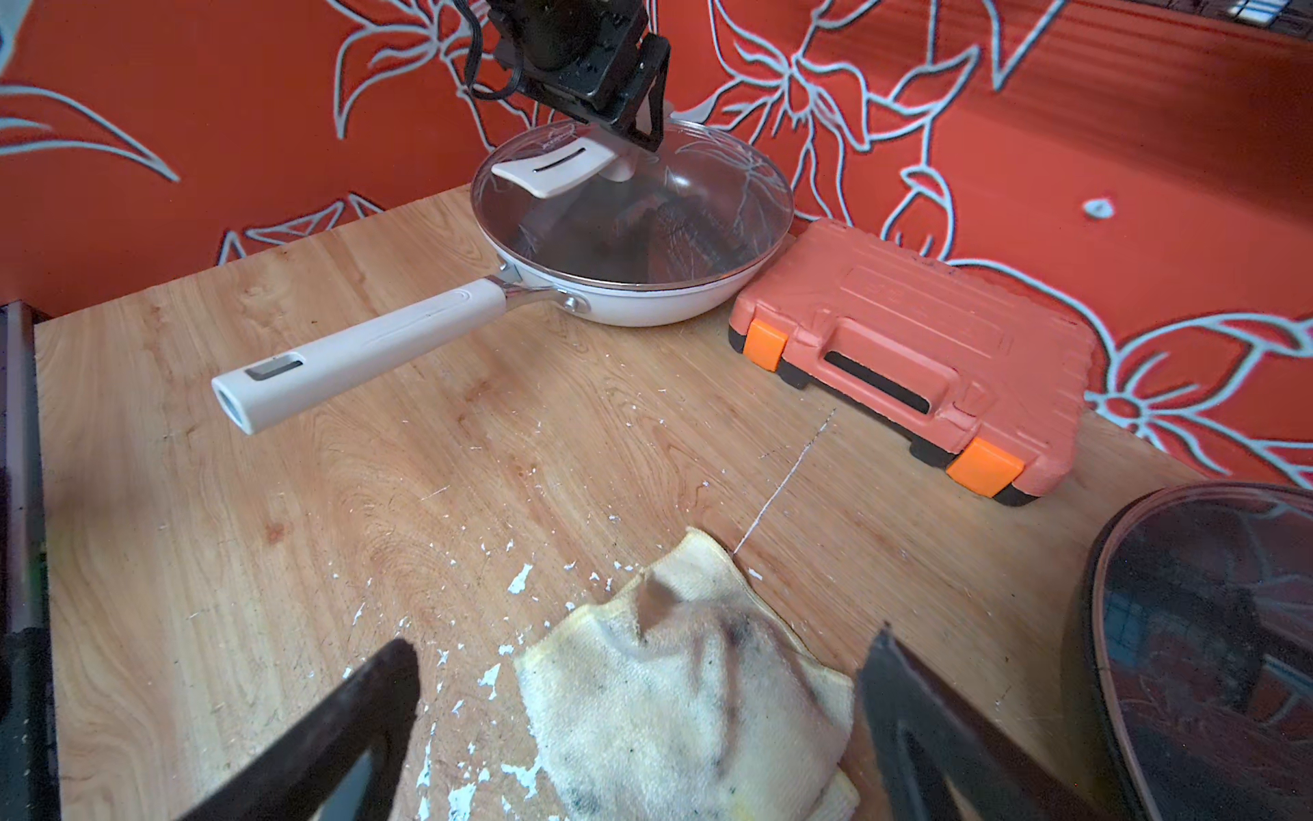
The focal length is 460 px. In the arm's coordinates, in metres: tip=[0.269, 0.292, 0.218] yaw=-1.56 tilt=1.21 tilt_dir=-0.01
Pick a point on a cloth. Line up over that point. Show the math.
Cloth: at (682, 704)
Going straight down, the gripper lands at: (623, 775)
Gap right in the image: about 0.031 m
Gap up in the image: about 0.029 m
Image right, in the arm's axes = (cos(yaw), sin(yaw)) = (cos(-1.56), sin(-1.56)) = (0.011, -1.000)
Image up, in the arm's axes = (-sin(yaw), cos(yaw)) = (1.000, 0.011)
Move = gap right * image right + gap up * image up = 0.031 * (0.011, -1.000) + 0.029 * (1.000, 0.011) = (0.029, -0.031) m
Goal = tip + move = (0.269, 0.292) + (0.029, -0.031) = (0.298, 0.261) m
Distance to move = sqrt(0.029^2 + (-0.031)^2) = 0.042 m
Already lined up (within 0.02 m)? 0.042 >= 0.02, so no
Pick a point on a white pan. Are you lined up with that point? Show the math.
White pan: at (626, 306)
Going straight down, the gripper lands at: (623, 775)
Gap right in the image: about -0.009 m
Gap up in the image: about 0.280 m
Image right, in the arm's axes = (cos(yaw), sin(yaw)) = (cos(-1.56), sin(-1.56)) = (0.011, -1.000)
Image up, in the arm's axes = (-sin(yaw), cos(yaw)) = (1.000, 0.011)
Move = gap right * image right + gap up * image up = -0.009 * (0.011, -1.000) + 0.280 * (1.000, 0.011) = (0.280, 0.012) m
Goal = tip + move = (0.269, 0.292) + (0.280, 0.012) = (0.549, 0.304) m
Distance to move = sqrt(0.280^2 + 0.012^2) = 0.280 m
Lined up (within 0.02 m)? 0.280 >= 0.02, so no
